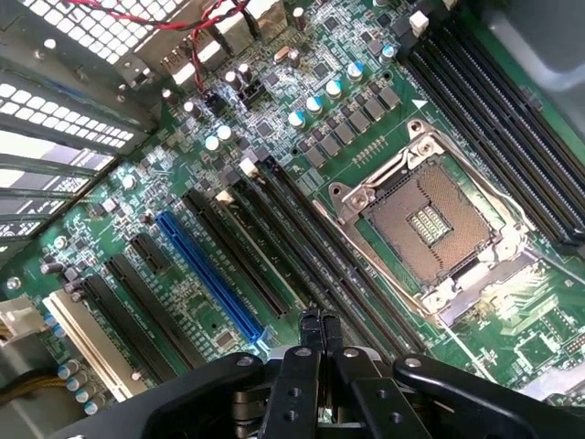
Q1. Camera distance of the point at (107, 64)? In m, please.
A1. ~0.172 metres

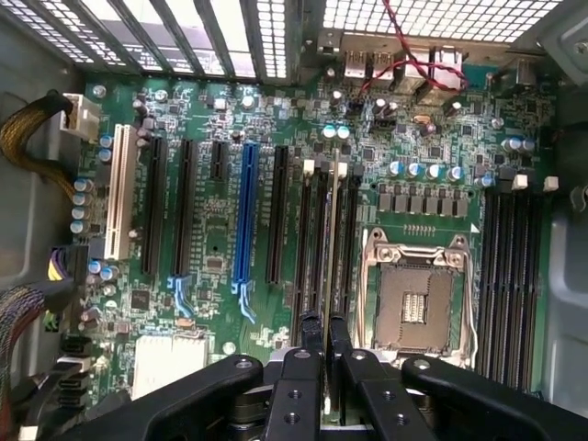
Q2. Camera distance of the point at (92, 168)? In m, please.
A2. ~0.238 metres

